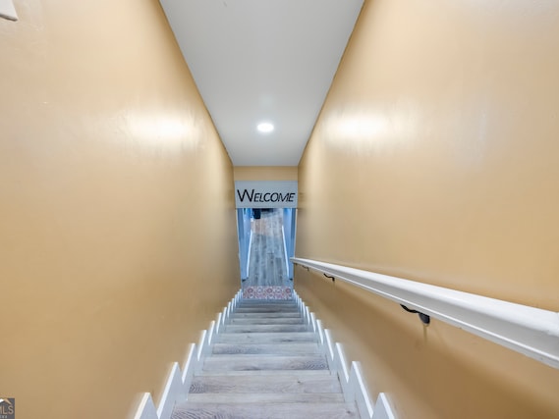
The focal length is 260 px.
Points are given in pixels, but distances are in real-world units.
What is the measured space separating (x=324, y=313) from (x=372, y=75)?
189 centimetres

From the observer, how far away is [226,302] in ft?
11.2

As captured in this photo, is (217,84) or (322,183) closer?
(217,84)

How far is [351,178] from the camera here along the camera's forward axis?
159 centimetres

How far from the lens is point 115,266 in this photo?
83 centimetres

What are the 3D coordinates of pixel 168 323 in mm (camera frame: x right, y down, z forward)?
(-589, 600, 1322)

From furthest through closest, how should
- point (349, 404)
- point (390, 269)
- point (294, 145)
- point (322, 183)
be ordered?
point (294, 145) → point (322, 183) → point (349, 404) → point (390, 269)

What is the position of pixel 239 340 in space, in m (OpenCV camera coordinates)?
(-0.40, 1.27, 2.46)

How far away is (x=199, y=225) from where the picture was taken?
2.07 m

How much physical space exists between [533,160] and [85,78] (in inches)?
41.6

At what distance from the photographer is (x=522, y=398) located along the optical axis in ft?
1.62

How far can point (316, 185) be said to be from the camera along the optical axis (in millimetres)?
2837

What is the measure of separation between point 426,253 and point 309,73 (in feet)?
5.29

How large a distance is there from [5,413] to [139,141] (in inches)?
34.7

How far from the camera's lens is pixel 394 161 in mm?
1013

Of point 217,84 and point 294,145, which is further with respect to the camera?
point 294,145

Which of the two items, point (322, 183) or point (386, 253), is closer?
point (386, 253)

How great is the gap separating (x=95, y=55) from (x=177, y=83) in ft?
2.84

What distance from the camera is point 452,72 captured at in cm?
68

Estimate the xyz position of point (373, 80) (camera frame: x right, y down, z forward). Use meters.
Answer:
(0.43, -0.60, 1.22)

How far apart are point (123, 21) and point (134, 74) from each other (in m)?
0.18

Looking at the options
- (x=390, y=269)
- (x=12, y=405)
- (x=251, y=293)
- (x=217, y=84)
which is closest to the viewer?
(x=12, y=405)

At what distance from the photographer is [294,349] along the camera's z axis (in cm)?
225
